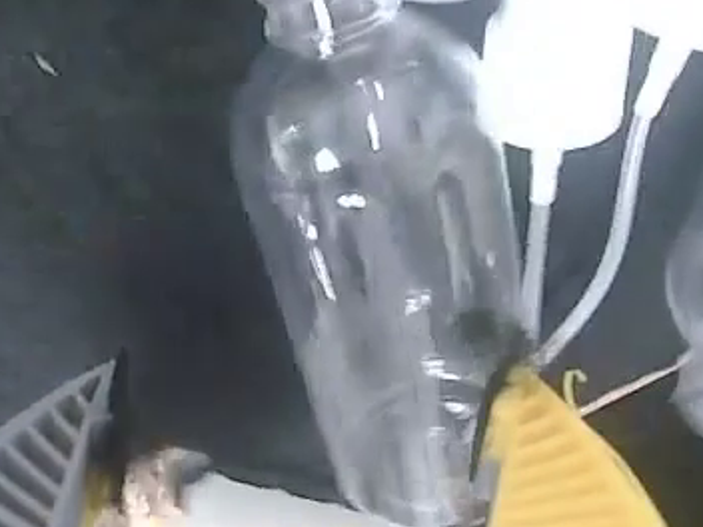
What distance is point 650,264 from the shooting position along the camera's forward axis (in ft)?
0.642

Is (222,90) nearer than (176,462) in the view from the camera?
Yes

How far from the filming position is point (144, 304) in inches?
7.39

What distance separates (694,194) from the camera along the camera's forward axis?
0.186m

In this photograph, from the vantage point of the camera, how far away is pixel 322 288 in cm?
16.0

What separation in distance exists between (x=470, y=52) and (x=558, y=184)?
0.126 feet

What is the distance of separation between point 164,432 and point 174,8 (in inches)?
3.99

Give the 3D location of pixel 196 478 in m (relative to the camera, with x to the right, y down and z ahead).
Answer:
(-0.037, 0.052, 0.217)

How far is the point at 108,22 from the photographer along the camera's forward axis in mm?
153

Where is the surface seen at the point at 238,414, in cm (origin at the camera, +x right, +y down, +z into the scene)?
(-2.6, 3.5, 20.9)

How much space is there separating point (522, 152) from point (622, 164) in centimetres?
2.0

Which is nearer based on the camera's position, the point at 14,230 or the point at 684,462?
the point at 14,230

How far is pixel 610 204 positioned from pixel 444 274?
0.164 feet

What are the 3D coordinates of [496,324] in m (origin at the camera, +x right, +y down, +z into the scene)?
(0.024, 0.010, 0.157)

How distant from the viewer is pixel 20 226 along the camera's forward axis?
0.568 ft

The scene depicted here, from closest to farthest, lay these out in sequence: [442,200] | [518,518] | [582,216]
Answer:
1. [518,518]
2. [442,200]
3. [582,216]

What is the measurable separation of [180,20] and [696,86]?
93 mm

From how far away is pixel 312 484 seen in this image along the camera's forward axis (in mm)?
225

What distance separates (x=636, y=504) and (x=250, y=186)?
0.281 feet

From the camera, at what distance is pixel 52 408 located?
11.4 cm

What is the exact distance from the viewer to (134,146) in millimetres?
167

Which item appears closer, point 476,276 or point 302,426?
point 476,276

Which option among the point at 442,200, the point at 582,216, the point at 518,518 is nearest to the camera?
the point at 518,518
